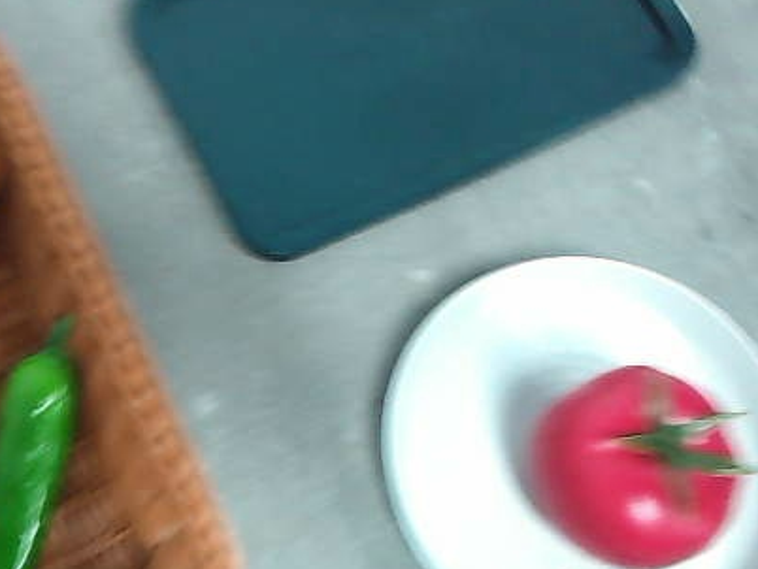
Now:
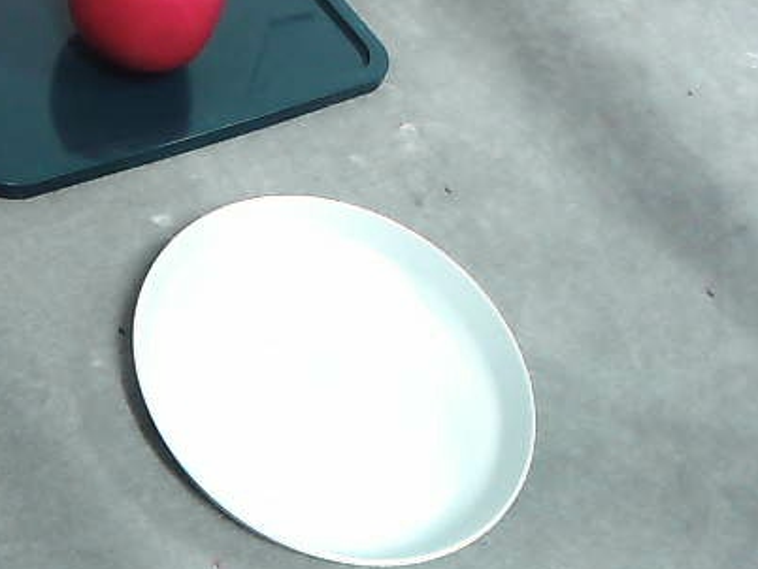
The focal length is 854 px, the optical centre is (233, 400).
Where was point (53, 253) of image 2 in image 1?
[317, 320]
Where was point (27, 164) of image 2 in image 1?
[296, 227]
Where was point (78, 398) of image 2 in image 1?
[334, 473]
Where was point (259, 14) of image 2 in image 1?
[548, 2]
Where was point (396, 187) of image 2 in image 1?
[686, 217]
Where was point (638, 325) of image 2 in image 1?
out of view
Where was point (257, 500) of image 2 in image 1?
out of view
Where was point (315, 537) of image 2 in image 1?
out of view
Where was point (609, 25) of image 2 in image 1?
out of view
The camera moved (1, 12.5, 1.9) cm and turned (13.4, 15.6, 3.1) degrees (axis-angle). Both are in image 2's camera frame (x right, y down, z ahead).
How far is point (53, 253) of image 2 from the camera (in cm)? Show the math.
Same point in image 1: (317, 320)
Lens distortion: small
With the camera's turn undone = (317, 320) rotated by (-13.4, -15.6, -3.1) degrees = (83, 524)
Shift in y = 524 - 253 = 271 px
Pixels from centre = 524 - 400 = 124 px
Depth = (focal length * move down - pixels from centre * move ahead) / shift = (854 * 12.5 - 124 * 1.9) / 271 = (10675 - 235.6) / 271 = 10439.4 / 271 = 38.5 cm
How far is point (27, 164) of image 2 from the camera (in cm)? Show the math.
Same point in image 1: (296, 227)
Lens distortion: small
With the camera's turn undone = (296, 227) rotated by (-13.4, -15.6, -3.1) degrees = (57, 432)
Shift in y = 432 - 164 = 268 px
Pixels from centre = 432 - 400 = 32 px
Depth = (focal length * move down - pixels from centre * move ahead) / shift = (854 * 12.5 - 32 * 1.9) / 268 = (10675 - 60.8) / 268 = 10614.2 / 268 = 39.6 cm
